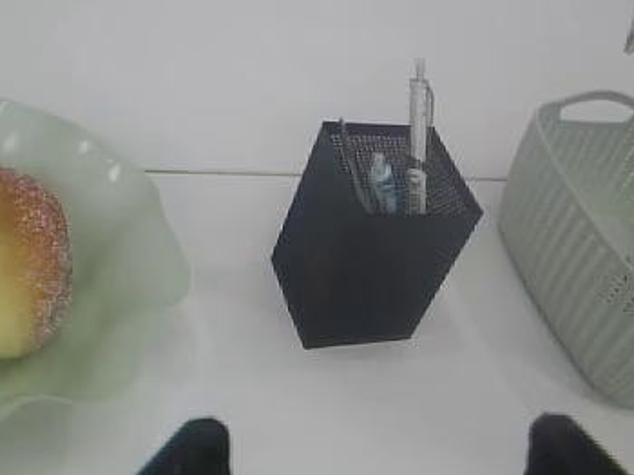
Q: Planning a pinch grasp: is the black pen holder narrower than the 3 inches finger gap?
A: No
